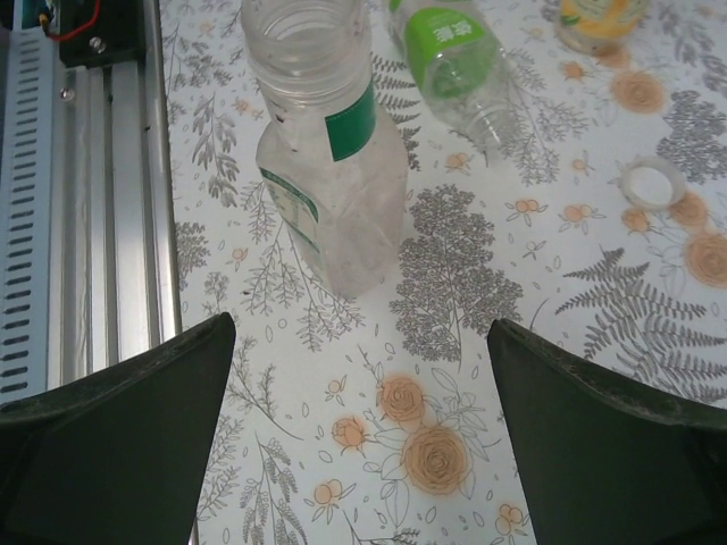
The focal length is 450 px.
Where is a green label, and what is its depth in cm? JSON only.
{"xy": [435, 31], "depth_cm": 31.5}
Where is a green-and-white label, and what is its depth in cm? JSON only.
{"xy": [299, 210], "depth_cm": 21.1}
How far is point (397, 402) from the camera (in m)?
0.285
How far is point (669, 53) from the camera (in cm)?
37.0
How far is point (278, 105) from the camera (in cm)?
14.7
